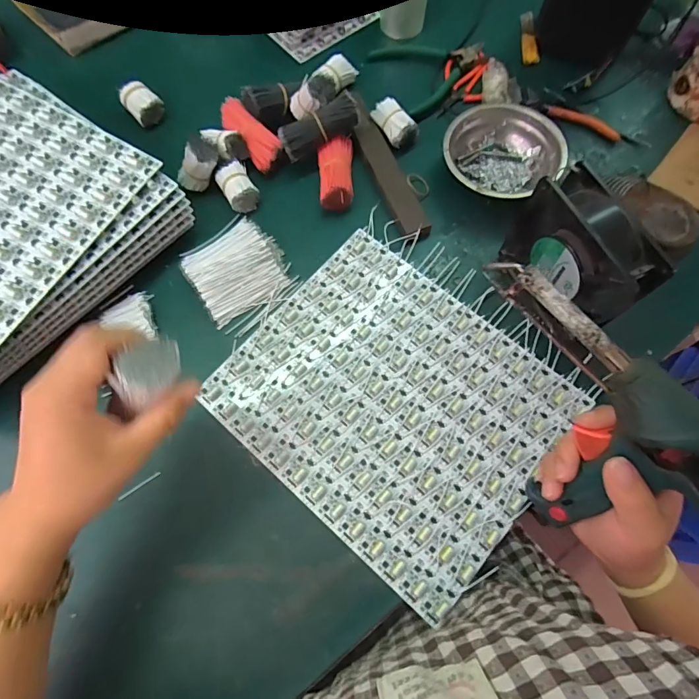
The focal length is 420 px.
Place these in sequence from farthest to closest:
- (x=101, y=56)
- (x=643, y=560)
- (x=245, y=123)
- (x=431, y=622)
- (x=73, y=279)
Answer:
(x=101, y=56) → (x=245, y=123) → (x=73, y=279) → (x=431, y=622) → (x=643, y=560)

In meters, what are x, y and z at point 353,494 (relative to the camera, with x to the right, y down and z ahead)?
(0.004, 0.127, 0.366)

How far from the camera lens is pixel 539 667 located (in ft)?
0.710

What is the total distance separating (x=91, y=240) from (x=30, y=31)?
1.373 ft

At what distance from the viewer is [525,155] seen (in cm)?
48.7

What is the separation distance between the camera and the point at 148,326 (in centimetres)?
41.1

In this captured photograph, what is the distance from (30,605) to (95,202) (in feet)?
1.046

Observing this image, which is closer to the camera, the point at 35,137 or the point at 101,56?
the point at 35,137

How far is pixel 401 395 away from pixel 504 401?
0.318 ft

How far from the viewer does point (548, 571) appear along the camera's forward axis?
45.2cm

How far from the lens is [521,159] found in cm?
48.7

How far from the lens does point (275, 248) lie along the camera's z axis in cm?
44.1

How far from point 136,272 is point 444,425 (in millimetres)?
341

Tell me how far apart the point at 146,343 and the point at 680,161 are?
24.21 inches

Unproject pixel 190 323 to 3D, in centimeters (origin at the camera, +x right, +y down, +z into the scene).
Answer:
(-16.2, -2.6, 42.4)

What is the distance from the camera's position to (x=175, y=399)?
9.93 inches

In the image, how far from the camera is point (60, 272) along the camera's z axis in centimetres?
36.1

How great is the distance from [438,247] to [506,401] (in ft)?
0.568

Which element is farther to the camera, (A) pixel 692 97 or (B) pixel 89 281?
(A) pixel 692 97

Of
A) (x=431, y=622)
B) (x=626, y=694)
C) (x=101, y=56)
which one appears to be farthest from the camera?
(x=101, y=56)

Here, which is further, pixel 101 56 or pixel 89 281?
pixel 101 56

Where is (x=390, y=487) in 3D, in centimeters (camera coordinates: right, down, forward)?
(3.6, 12.1, 36.7)

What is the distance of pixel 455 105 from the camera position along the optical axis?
0.526 meters
